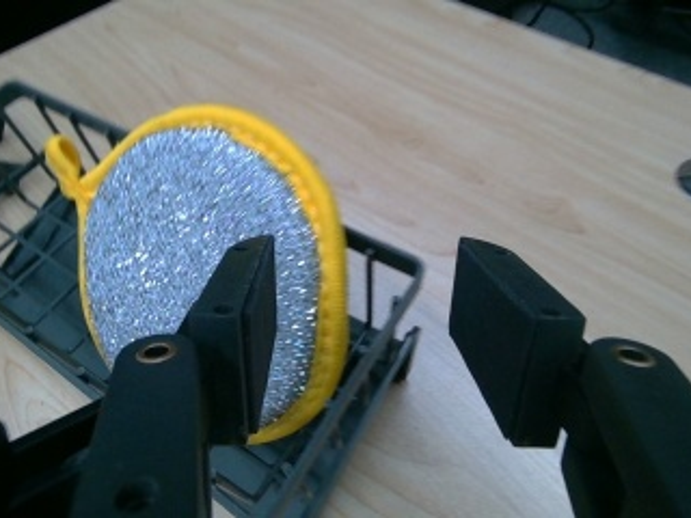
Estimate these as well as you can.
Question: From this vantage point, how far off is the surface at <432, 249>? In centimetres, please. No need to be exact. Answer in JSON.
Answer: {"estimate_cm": 28}

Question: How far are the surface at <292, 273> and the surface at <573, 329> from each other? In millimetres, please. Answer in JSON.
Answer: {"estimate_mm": 84}

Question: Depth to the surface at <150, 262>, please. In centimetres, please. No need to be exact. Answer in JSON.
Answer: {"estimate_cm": 16}

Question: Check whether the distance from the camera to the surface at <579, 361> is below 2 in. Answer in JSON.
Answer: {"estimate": false}

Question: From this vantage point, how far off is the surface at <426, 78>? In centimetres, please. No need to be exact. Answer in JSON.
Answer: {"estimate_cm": 38}

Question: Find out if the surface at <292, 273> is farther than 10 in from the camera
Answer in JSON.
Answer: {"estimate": false}

